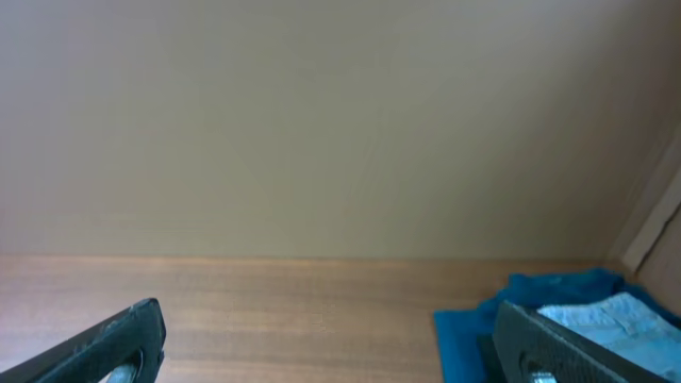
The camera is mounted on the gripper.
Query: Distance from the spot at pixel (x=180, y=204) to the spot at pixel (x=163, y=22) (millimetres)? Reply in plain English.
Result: Just about 309 millimetres.
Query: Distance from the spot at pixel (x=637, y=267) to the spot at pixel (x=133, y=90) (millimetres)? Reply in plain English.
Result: About 957 millimetres, straight-line.
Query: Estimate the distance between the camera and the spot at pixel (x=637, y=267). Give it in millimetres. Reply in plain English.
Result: Close to 667 millimetres.
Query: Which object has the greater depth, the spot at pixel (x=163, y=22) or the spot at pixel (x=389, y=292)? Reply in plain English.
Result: The spot at pixel (x=389, y=292) is the more distant one.
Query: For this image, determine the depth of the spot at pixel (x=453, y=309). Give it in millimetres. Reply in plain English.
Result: It's about 591 millimetres away.
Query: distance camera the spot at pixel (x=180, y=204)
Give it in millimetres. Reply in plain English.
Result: Looks like 634 millimetres.
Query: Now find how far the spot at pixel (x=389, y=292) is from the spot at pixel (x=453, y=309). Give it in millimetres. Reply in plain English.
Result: I get 112 millimetres.
